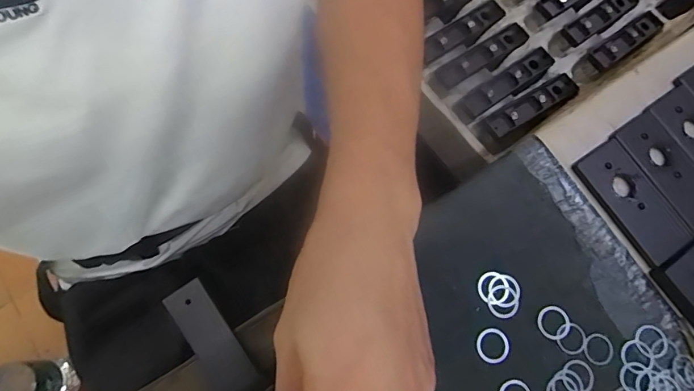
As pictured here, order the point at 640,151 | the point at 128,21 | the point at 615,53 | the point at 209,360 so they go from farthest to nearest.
the point at 615,53, the point at 640,151, the point at 209,360, the point at 128,21

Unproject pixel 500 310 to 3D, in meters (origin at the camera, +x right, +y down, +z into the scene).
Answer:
(0.122, 0.091, 0.358)

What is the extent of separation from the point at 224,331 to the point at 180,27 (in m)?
0.194

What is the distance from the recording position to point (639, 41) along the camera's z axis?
617 mm

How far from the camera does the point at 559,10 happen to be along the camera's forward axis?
60.1 cm

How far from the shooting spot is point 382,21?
0.971 feet

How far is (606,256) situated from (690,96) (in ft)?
0.597

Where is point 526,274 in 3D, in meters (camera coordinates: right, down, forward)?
(0.145, 0.064, 0.365)

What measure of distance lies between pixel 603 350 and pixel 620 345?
1.5 centimetres

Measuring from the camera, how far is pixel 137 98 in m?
0.273

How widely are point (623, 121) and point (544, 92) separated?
175mm

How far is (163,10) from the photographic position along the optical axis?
0.785 ft

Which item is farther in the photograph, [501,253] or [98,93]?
[501,253]

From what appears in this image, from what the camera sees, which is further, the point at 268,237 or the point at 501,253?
the point at 268,237

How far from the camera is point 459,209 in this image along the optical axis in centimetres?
37.6

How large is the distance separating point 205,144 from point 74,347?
0.259m

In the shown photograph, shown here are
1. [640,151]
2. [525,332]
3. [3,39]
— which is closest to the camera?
[3,39]

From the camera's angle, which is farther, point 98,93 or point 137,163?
point 137,163

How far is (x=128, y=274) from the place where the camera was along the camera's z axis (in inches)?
17.65

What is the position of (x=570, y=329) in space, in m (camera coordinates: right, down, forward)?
(0.178, 0.107, 0.358)

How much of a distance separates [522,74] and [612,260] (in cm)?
29.0

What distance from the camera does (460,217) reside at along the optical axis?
373 millimetres

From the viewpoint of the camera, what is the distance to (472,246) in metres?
0.371
